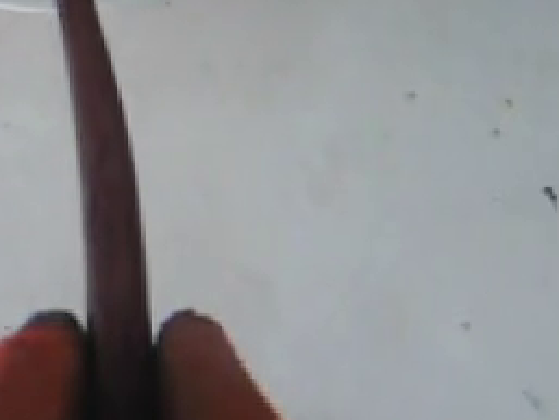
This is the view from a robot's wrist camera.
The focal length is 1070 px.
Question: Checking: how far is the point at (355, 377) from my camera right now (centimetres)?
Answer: 21.7

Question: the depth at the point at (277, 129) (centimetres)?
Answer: 21.4

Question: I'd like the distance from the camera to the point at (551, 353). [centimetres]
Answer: 21.7

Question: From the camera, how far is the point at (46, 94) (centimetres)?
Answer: 21.3

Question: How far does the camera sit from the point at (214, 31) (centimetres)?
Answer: 21.3

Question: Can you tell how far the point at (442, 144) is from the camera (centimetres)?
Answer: 21.4

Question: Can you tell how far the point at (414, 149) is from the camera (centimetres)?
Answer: 21.4

